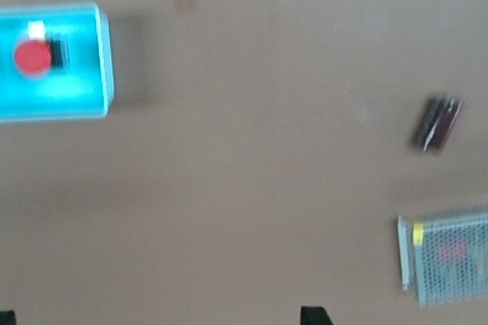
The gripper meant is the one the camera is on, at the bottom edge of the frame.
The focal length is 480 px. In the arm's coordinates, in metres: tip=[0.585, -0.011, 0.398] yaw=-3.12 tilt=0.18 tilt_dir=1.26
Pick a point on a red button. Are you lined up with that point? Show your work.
Red button: at (32, 53)
Where the gripper would land: (203, 101)
Error right in the picture ≈ -0.167 m
Error up in the picture ≈ 0.064 m
Picture right, in the arm's axes = (cos(yaw), sin(yaw)) = (cos(-3.12), sin(-3.12)) = (-1.000, -0.022)
Picture up, in the arm's axes = (-sin(yaw), cos(yaw)) = (0.022, -1.000)
Move = error right · picture right + error up · picture up = -0.167 · (-1.000, -0.022) + 0.064 · (0.022, -1.000) = (0.168, -0.060) m
Target = tip + move = (0.585, -0.011) + (0.168, -0.060) = (0.753, -0.071) m
Distance to move = √(0.168² + (-0.060)²) = 0.178 m
Lined up (within 0.02 m)? 0.178 ≥ 0.02, so no
